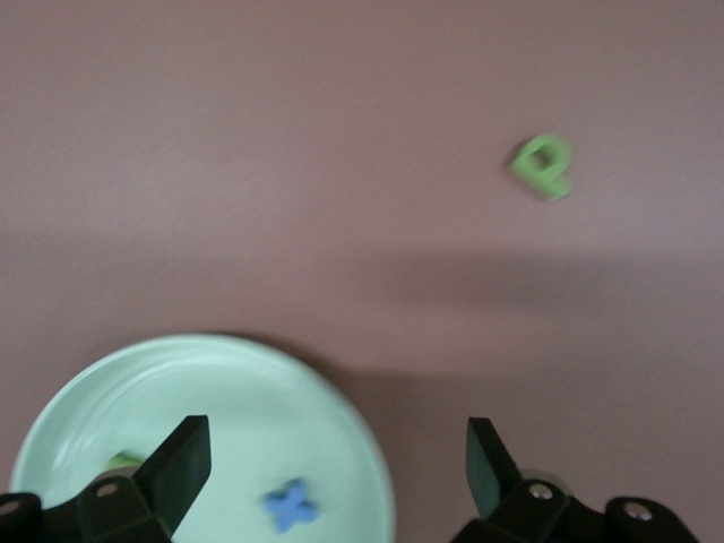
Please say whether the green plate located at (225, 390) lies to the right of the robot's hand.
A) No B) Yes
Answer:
A
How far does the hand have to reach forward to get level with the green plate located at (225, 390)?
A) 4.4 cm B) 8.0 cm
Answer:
B
